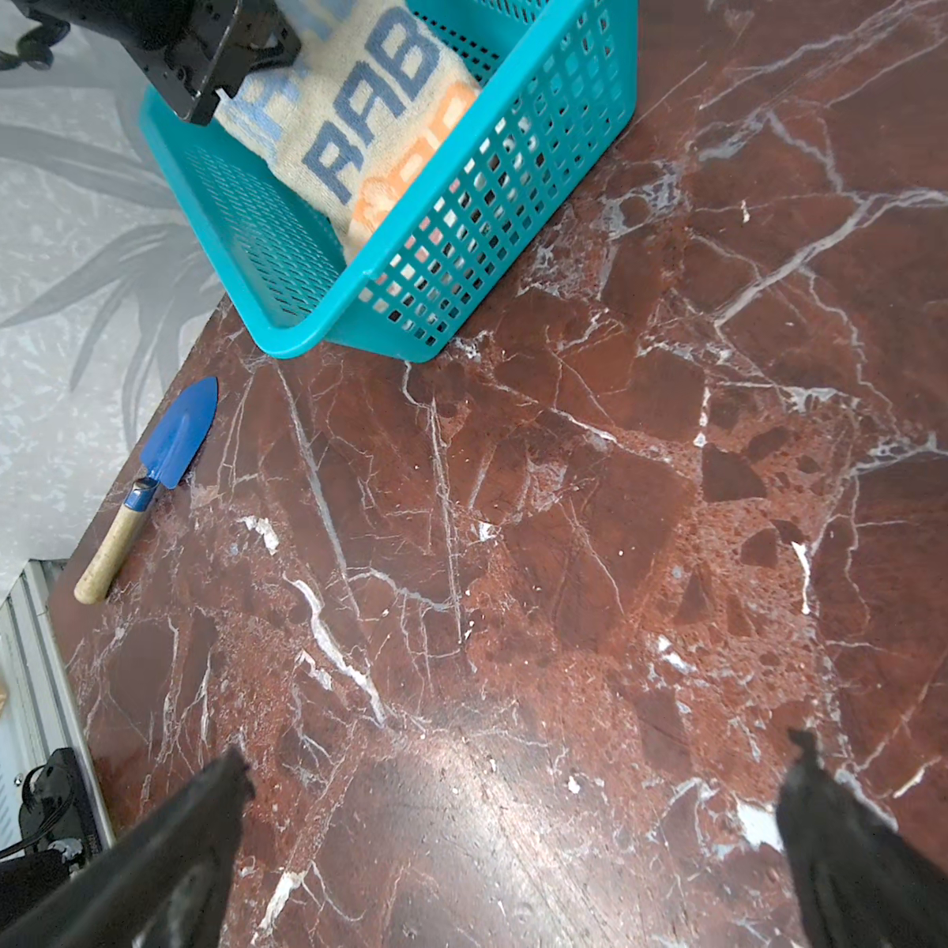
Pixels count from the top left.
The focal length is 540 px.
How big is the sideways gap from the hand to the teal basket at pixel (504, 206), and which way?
Right by 4 mm.
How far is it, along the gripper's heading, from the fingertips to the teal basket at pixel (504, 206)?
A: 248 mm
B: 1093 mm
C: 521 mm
A
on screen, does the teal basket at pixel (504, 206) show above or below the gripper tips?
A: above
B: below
A
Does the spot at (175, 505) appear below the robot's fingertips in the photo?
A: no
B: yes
A
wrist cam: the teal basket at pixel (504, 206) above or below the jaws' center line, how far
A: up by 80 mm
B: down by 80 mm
A
